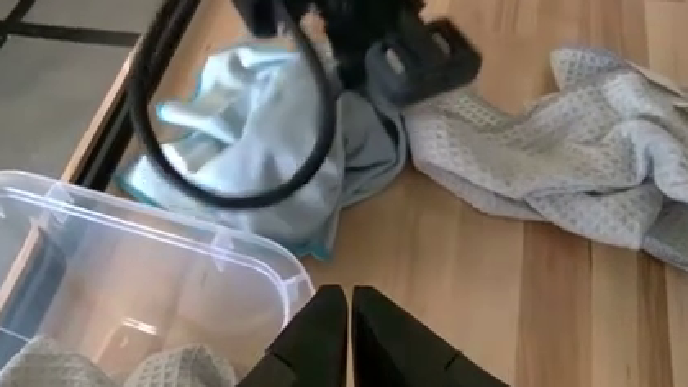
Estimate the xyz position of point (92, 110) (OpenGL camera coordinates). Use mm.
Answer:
(-808, 266, -1659)

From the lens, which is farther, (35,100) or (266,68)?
(35,100)

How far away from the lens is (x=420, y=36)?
0.276 meters

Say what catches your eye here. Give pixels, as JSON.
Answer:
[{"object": "towel", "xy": [243, 128]}]

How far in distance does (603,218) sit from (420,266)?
11.8cm

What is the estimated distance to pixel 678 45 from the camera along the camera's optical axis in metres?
0.462

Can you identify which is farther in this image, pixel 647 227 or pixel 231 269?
pixel 647 227

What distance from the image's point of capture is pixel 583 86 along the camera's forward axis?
15.50 inches

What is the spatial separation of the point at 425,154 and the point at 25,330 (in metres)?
0.305

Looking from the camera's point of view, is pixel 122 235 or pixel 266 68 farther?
pixel 266 68

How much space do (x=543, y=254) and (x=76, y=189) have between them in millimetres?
291

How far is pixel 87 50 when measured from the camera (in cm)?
182.4

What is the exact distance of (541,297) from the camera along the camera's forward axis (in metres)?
0.349

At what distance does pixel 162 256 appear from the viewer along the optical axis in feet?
0.810

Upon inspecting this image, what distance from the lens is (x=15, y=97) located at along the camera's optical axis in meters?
1.722

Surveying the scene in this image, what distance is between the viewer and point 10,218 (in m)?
0.252

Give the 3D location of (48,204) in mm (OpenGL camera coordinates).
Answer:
(-136, -5, -234)

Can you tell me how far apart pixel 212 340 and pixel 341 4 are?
0.223 metres
